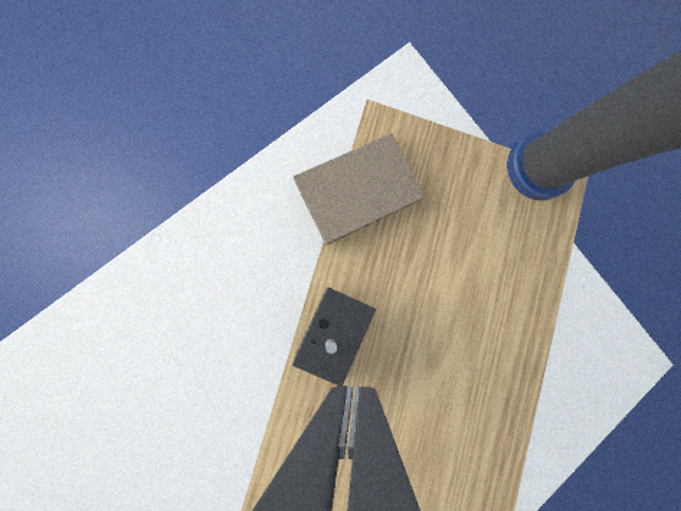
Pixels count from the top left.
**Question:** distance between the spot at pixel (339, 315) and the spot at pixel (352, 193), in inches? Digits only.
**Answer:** 5.9

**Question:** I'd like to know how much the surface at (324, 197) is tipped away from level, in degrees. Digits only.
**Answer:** 0

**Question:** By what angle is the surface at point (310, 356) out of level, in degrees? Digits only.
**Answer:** 0

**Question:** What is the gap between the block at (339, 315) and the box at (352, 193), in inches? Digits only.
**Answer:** 2.0

